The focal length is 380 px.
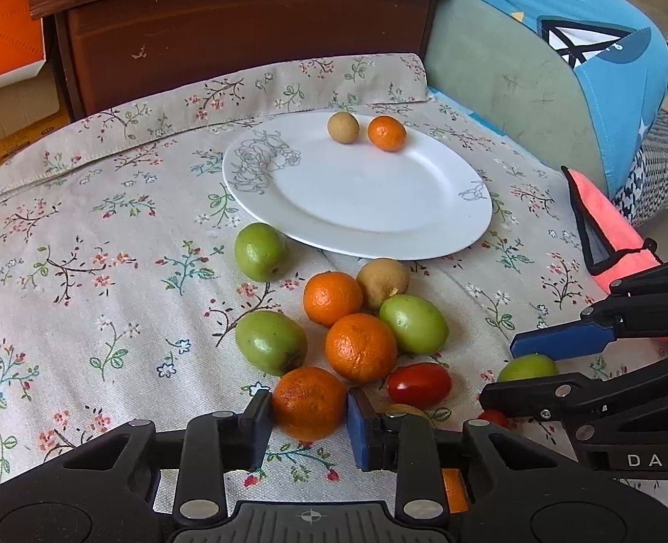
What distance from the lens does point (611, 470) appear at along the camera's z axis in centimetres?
9.2

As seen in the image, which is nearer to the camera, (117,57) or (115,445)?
(115,445)

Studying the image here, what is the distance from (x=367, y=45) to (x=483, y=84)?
0.511 feet

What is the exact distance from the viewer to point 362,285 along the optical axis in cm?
19.7

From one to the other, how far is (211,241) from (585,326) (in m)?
0.215

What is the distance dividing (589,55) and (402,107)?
0.237 metres

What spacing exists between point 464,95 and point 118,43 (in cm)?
42.2

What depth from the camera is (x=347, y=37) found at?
1.290 feet

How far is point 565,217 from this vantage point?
1.035 ft

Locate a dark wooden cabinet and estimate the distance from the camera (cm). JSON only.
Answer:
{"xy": [235, 29], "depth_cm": 32.1}

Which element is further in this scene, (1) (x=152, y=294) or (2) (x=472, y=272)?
(2) (x=472, y=272)

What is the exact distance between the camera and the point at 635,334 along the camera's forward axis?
0.142 m

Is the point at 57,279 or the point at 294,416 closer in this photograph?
the point at 294,416

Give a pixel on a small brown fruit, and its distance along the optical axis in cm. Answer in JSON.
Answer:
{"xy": [343, 127], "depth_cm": 30.9}

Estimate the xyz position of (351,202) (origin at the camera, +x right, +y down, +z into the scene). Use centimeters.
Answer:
(1.2, -4.8, 26.3)

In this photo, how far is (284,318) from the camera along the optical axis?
0.562ft

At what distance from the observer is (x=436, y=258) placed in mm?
241

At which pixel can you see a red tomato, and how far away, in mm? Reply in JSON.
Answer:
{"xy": [420, 385], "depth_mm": 163}

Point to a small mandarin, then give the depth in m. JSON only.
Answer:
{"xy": [387, 132], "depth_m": 0.304}

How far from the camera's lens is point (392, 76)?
41.9cm

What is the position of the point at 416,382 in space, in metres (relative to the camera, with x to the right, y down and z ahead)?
(0.037, 0.049, 0.163)

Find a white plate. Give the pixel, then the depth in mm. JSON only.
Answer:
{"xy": [363, 208], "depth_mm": 260}
